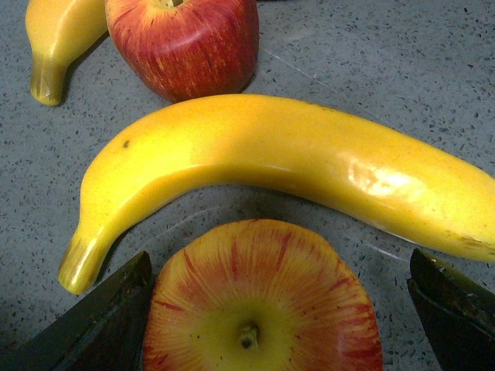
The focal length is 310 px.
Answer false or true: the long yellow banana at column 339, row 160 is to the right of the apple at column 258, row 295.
true
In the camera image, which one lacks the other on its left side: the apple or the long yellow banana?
the apple
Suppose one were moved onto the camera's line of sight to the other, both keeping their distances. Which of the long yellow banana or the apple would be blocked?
the long yellow banana
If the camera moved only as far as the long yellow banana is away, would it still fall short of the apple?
no
